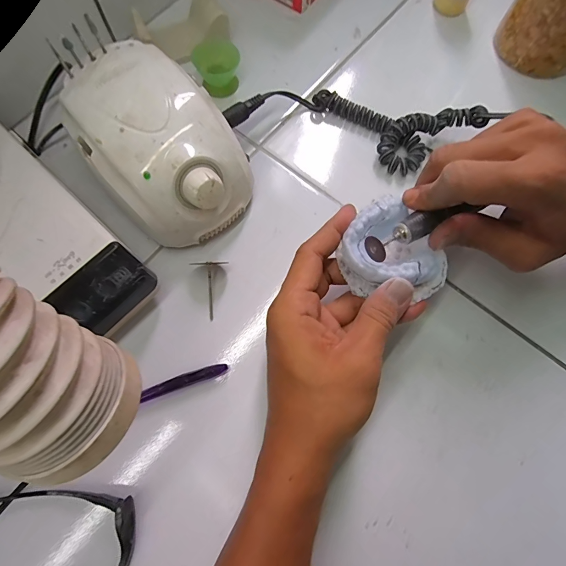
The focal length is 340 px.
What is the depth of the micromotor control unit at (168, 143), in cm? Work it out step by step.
Opposite edges: (92, 53), (224, 230)
Real size ~ 17.8 cm
Size in pixels = sqrt((224 - 92)**2 + (230 - 53)**2) = 221 px
Distance = focal length * real size / size in pixels = 340 * 17.8 / 221 = 27.4 cm
